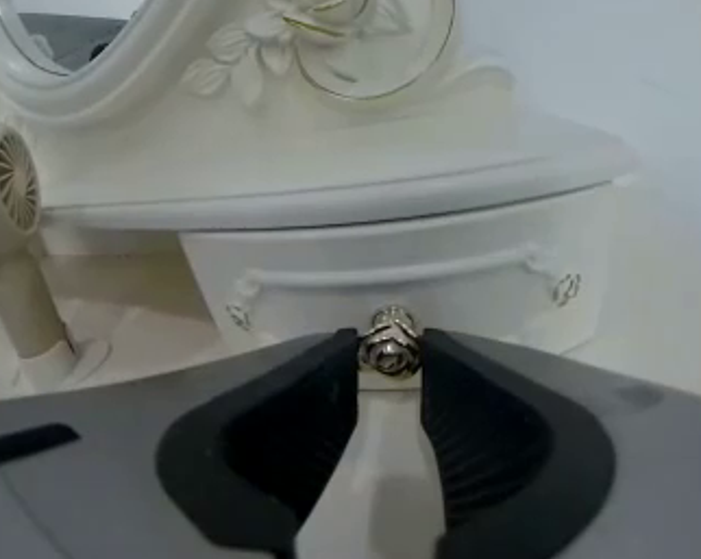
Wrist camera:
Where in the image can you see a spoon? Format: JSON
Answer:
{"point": null}
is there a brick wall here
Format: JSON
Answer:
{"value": false}
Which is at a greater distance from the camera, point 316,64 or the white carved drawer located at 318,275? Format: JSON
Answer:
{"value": "point 316,64"}
